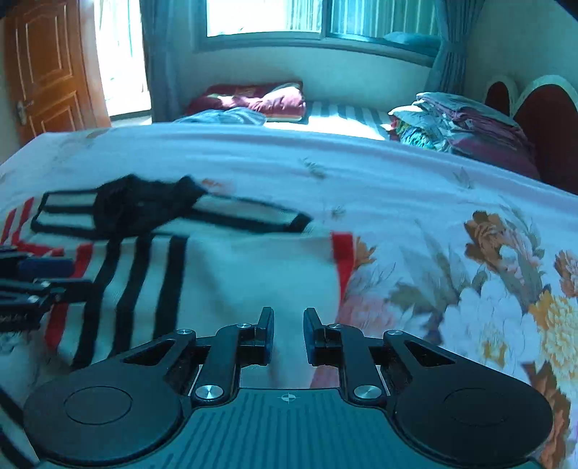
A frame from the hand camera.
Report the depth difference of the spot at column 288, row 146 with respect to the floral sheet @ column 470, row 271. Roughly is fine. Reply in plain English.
By about 158 mm.
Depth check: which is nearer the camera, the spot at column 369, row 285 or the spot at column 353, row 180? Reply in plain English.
The spot at column 369, row 285.
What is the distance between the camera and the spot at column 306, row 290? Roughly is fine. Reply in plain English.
Estimated at 195 mm.
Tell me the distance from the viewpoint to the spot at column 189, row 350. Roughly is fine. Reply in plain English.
Approximately 76 mm.
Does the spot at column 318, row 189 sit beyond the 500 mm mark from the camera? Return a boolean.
false
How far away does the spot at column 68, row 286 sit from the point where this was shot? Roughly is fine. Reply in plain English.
I'd say 180 mm.
